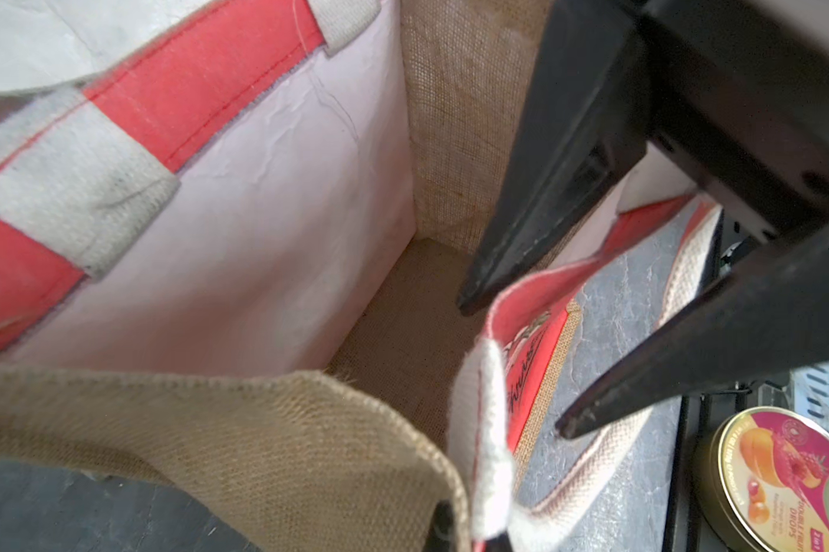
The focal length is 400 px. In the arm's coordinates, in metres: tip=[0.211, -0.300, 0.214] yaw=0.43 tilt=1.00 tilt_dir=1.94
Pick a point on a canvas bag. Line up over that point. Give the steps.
Canvas bag: at (58, 281)
Going straight down, the gripper lands at: (469, 515)
Error right in the image ≈ -0.109 m
Error up in the image ≈ 0.050 m
Image right, in the arm's axes = (cos(yaw), sin(yaw)) = (cos(0.43), sin(0.43)) = (0.909, 0.417)
Image up, in the arm's axes = (-sin(yaw), cos(yaw)) = (-0.417, 0.909)
Move = error right * image right + error up * image up = -0.109 * (0.909, 0.417) + 0.050 * (-0.417, 0.909) = (-0.120, 0.000) m
New position = tip + move = (0.211, -0.300) + (-0.120, 0.000) = (0.091, -0.300) m
Length of the move = sqrt((-0.120)^2 + 0.000^2) = 0.120 m
Lined up before moving (within 0.02 m)? 0.120 >= 0.02, so no
